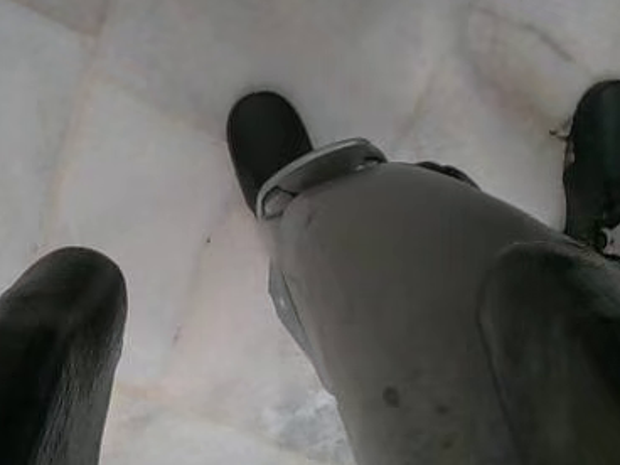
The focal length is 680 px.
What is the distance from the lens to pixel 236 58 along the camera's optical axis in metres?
0.555

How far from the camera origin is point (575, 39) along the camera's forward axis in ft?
1.923

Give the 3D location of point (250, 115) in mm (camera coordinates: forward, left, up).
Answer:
(553, 49, 95)

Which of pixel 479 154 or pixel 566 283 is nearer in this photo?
pixel 566 283

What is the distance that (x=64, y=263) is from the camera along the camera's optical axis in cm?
9.2

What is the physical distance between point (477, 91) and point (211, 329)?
0.310m

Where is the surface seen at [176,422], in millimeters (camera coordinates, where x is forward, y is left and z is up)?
(622, 125, -179)

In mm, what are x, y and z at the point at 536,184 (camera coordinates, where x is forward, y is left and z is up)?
(608, -198, 41)

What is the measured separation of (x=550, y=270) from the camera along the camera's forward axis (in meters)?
0.091

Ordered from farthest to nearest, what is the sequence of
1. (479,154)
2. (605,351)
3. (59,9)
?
(479,154) → (59,9) → (605,351)

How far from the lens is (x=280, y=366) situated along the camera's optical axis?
62.0cm

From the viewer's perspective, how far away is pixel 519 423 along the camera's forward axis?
3.62 inches

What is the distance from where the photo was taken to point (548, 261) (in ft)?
0.305

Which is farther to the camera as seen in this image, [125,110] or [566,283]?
[125,110]

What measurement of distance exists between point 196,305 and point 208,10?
252 millimetres

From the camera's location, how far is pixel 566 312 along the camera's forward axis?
0.269 feet

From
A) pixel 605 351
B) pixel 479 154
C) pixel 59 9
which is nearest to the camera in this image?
pixel 605 351

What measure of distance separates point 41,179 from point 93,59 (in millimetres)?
110

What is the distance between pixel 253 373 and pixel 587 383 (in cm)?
56.2

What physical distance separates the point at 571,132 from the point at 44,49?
1.481 feet

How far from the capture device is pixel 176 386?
614mm

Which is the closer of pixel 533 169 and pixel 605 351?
pixel 605 351

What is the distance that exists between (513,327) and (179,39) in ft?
1.642
